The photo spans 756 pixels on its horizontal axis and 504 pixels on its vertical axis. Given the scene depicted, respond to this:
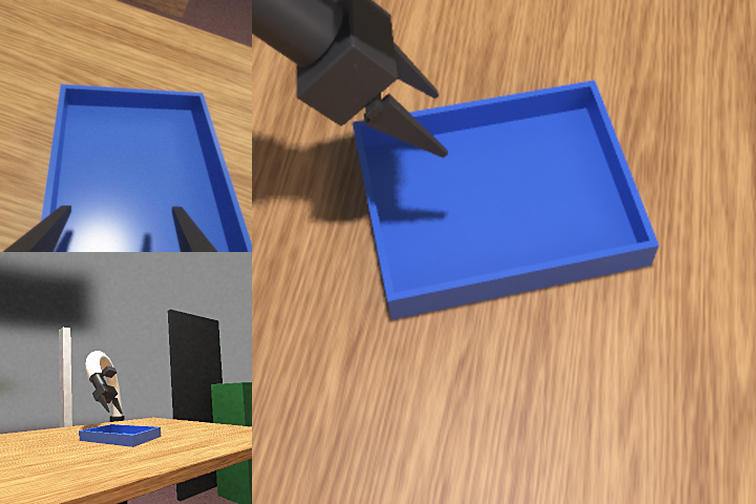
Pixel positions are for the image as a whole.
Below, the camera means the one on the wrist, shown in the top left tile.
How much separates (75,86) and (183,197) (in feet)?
0.563

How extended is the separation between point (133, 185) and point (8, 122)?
0.516 ft

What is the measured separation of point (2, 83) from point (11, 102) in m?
0.034

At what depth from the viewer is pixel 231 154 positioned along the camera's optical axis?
27.1cm

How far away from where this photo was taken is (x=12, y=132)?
0.249 m

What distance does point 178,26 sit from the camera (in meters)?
0.416

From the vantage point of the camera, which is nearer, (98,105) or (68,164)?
(68,164)

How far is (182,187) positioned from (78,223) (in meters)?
0.112

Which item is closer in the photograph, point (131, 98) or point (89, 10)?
point (131, 98)

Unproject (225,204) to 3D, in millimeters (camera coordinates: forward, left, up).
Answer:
(213, -99, -78)

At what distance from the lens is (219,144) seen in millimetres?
236

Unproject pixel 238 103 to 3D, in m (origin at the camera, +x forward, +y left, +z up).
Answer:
(0.324, -0.171, 0.034)

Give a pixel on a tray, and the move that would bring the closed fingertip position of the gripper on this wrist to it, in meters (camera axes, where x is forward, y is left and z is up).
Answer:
[138, 171], offset (0.101, -0.017, 0.002)

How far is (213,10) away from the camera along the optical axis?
6.122 ft

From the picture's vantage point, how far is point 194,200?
22.9 centimetres

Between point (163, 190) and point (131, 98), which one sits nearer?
point (163, 190)

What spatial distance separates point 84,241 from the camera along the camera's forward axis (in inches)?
7.74

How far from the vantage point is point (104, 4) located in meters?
0.419
